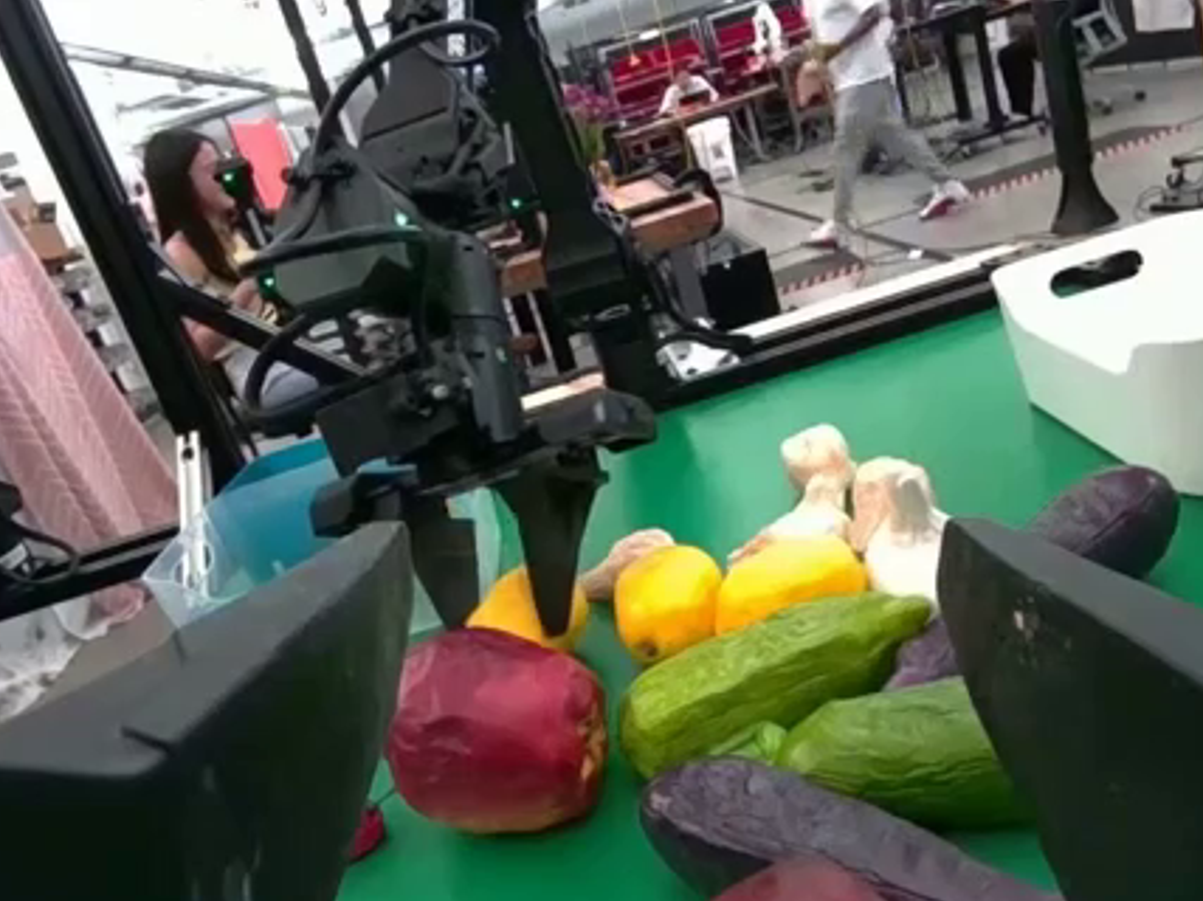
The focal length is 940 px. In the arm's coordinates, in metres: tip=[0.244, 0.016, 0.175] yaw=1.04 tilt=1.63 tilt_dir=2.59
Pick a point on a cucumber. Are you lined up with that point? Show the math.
Cucumber: pixel (807, 660)
Going straight down, the gripper lands: below the picture
Error right in the picture ≈ 0.023 m
Error up in the picture ≈ 0.201 m
Picture right, in the arm's axes = (cos(yaw), sin(yaw)) = (cos(1.04), sin(1.04)) = (0.506, 0.862)
Picture up, in the arm's axes = (-sin(yaw), cos(yaw)) = (-0.862, 0.506)
Move = error right × picture right + error up × picture up = 0.023 × (0.506, 0.862) + 0.201 × (-0.862, 0.506) = (-0.162, 0.122) m
New position = tip + move = (0.244, 0.016) + (-0.162, 0.122) = (0.082, 0.138) m
Distance to move = √((-0.162)² + 0.122²) = 0.203 m
Lined up (within 0.02 m)? 0.203 ≥ 0.02, so no
